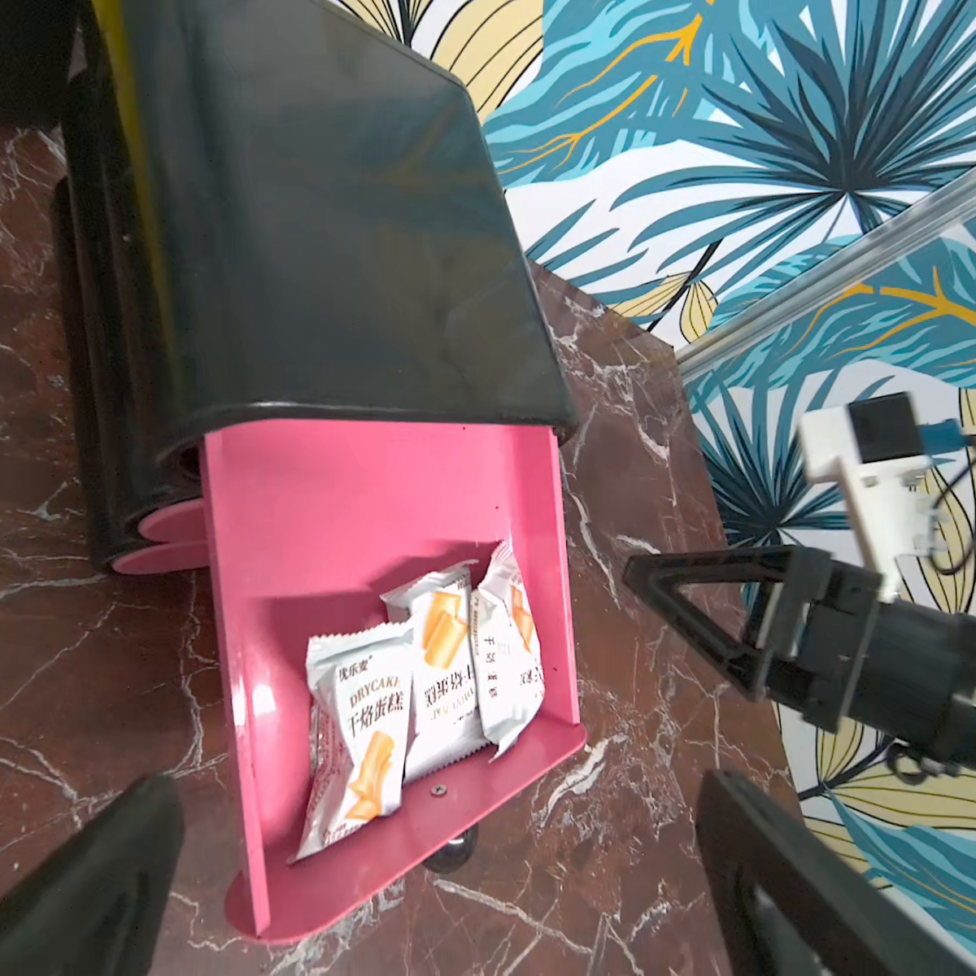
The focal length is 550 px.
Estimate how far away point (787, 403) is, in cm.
75.2
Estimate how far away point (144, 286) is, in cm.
18.0
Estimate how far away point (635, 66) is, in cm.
49.0
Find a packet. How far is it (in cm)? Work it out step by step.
Location: (360, 665)
Endpoints: (311, 739), (405, 745)
Apparent size = sqrt((405 - 311)^2 + (745 - 739)^2) = 94 px
True size: about 3.7 cm
Distance = focal length * true size / apparent size = 550 * 3.7 / 94 = 21.6 cm
